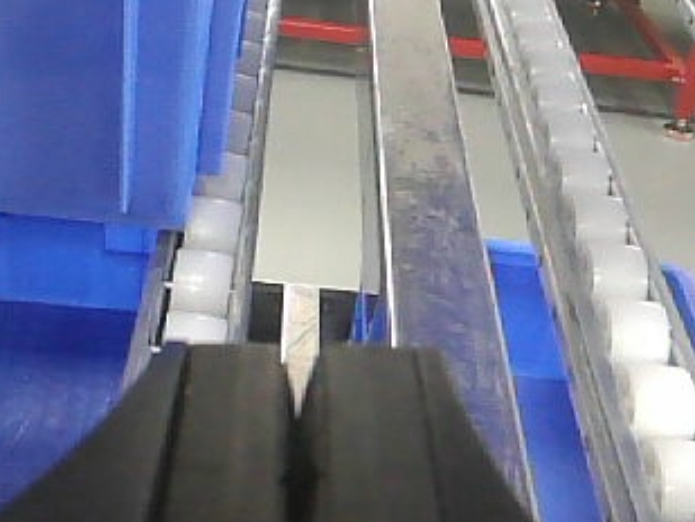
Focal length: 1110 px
1. Estimate how far from the lens the spot at pixel (410,390) is.
107 mm
2. distance from camera to the spot at pixel (293,500)?
95 mm
3. How much greater is the camera distance to the spot at pixel (657,345) than to the spot at pixel (349,358)?
318 mm
4. Nearer to camera: the spot at pixel (446,167), or the spot at pixel (432,487)?
the spot at pixel (432,487)
